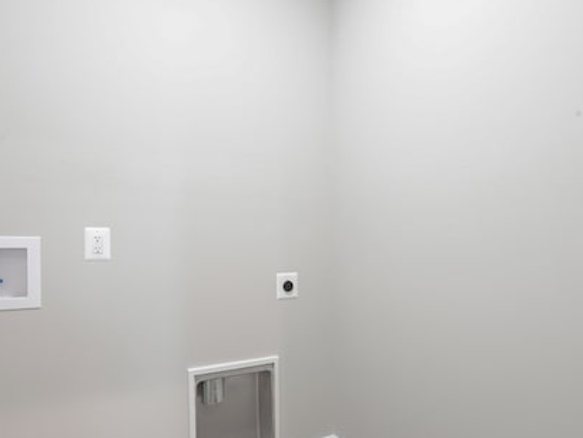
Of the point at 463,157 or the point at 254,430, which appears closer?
the point at 463,157

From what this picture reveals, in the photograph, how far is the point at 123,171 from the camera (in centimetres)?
179

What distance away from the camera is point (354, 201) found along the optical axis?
81.7 inches

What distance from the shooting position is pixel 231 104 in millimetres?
2019

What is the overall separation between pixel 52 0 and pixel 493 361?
6.82 feet

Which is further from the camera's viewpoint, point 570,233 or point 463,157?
point 463,157

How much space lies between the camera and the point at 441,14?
1.62m

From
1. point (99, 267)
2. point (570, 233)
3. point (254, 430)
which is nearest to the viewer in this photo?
point (570, 233)

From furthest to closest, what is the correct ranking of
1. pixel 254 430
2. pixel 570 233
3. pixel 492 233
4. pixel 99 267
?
pixel 254 430
pixel 99 267
pixel 492 233
pixel 570 233

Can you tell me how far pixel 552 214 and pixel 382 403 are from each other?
3.74ft

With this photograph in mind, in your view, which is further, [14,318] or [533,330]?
[14,318]

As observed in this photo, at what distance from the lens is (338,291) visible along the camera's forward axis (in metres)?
2.18

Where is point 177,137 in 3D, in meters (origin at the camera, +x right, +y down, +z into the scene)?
(-0.48, -0.34, 1.89)

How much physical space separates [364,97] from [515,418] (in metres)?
1.51

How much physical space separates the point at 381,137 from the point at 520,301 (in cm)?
96

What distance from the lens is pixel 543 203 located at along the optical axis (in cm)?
123

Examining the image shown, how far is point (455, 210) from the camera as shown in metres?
1.53

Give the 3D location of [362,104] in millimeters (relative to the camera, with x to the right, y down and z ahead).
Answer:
(354, -546, 2040)

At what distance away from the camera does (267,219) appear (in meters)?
2.06

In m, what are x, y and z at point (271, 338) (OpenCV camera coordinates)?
(-0.09, 0.59, 2.04)

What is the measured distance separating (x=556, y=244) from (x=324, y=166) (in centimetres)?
127

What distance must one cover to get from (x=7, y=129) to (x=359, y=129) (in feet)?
4.63

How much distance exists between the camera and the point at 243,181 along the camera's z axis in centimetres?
202
